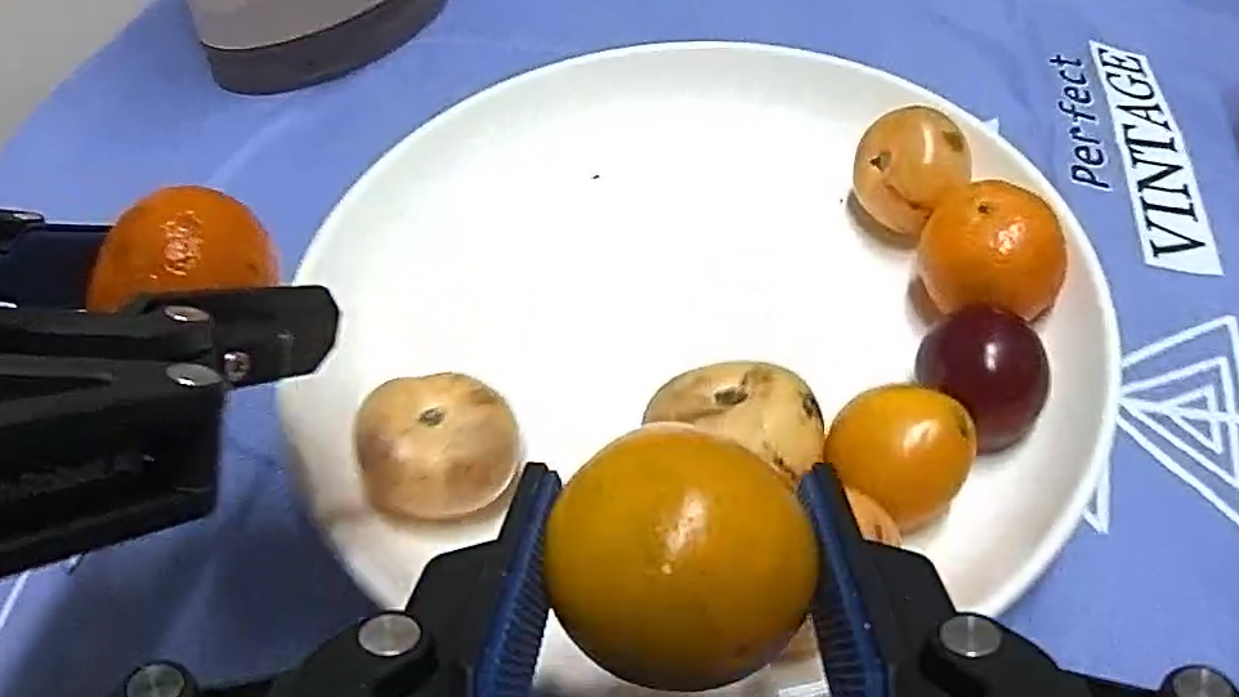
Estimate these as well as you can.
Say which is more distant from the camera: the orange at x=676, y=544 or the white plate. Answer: The white plate
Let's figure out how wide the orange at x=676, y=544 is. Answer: Approx. 36 mm
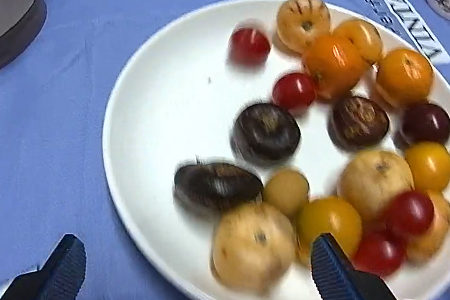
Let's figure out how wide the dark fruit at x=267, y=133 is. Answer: Approx. 42 mm
